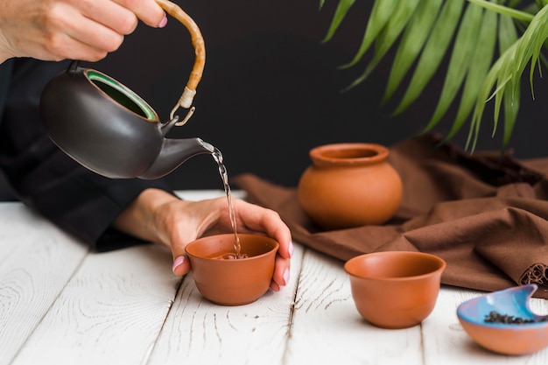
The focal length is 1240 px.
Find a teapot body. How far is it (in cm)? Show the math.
Position in the image: (101, 123)
Opposite edges: (46, 85), (154, 160)
Size in the image = √((154 - 46)² + (160 - 85)²) = 131 px
Physical size ≈ 9.7 cm
Distance = focal length · physical size / size in the image = 1240 · 9.7 / 131 = 91.8 cm
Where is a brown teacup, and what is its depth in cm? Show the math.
Position in the image: (395, 286)
Opposite edges: (351, 288), (439, 284)
Size in the image = √((439 - 351)² + (288 - 284)²) = 88 px
Physical size ≈ 6.5 cm
Distance = focal length · physical size / size in the image = 1240 · 6.5 / 88 = 91.6 cm
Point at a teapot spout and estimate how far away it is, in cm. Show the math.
Position in the image: (176, 155)
Opposite edges: (139, 176), (204, 141)
Size in the image = √((204 - 139)² + (176 - 141)²) = 74 px
Physical size ≈ 5.7 cm
Distance = focal length · physical size / size in the image = 1240 · 5.7 / 74 = 95.5 cm
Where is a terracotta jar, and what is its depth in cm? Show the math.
Position in the image: (349, 186)
Opposite edges: (298, 189), (401, 183)
Size in the image = √((401 - 298)² + (189 - 183)²) = 103 px
Physical size ≈ 9.8 cm
Distance = focal length · physical size / size in the image = 1240 · 9.8 / 103 = 118.0 cm
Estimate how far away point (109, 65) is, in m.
1.414
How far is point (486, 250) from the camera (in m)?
1.030
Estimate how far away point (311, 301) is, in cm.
99.3
